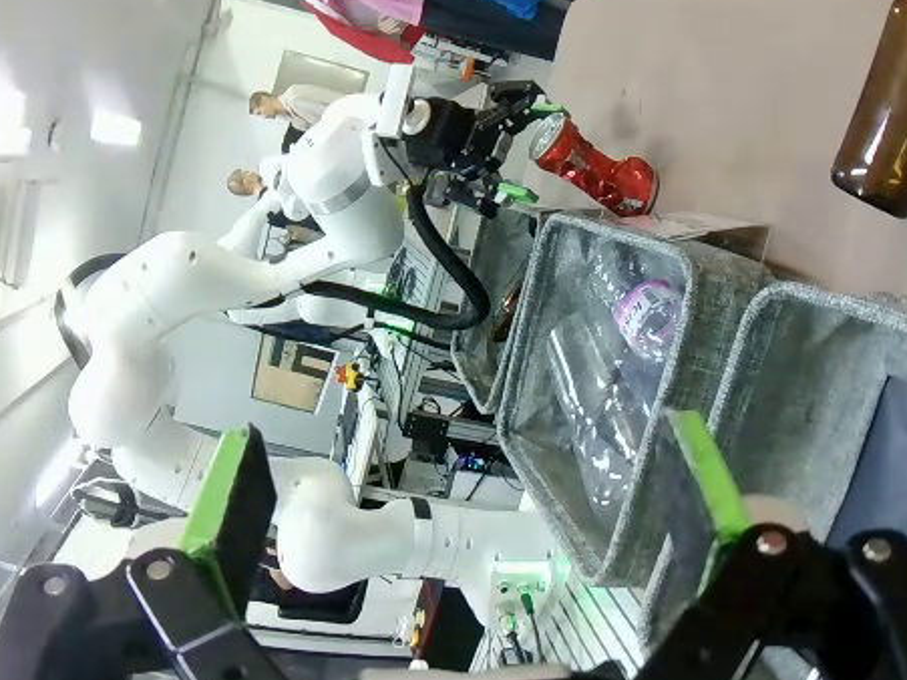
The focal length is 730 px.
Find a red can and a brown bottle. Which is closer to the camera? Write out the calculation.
Red can: at (624, 186), depth ≈ 67.1 cm
Brown bottle: at (895, 135), depth ≈ 32.5 cm
Compare the depths: 32.5 < 67.1
Closer: brown bottle
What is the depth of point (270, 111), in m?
5.183
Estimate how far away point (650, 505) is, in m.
0.400
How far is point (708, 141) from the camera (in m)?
0.601
